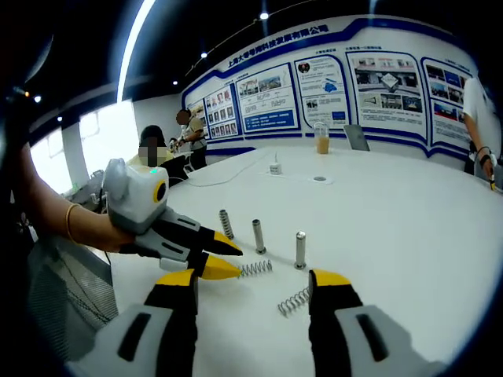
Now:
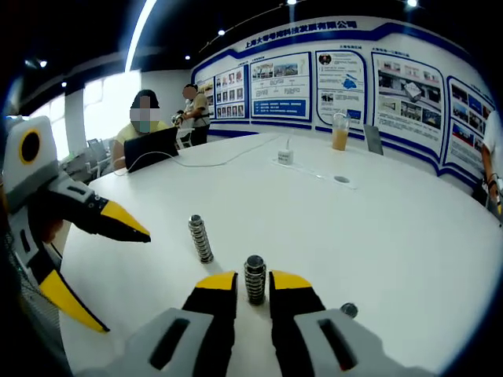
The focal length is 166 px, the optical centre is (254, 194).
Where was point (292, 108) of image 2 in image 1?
[281, 119]
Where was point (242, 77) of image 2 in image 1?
[230, 96]
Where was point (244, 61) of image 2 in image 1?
[229, 80]
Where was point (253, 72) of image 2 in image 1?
[240, 90]
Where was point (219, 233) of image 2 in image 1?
[235, 224]
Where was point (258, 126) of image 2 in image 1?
[252, 141]
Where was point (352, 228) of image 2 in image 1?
[323, 210]
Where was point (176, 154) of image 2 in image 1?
[186, 177]
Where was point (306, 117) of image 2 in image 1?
[296, 126]
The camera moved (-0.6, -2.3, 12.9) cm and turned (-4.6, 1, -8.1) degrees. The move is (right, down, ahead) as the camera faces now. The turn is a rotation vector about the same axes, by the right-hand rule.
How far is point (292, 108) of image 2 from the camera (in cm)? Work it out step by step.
Match in image 1: (281, 119)
Lens distortion: too large to triangulate
Depth ≈ 215.8 cm
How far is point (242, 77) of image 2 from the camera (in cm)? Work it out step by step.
Match in image 1: (230, 96)
Lens distortion: too large to triangulate
Depth ≈ 252.5 cm
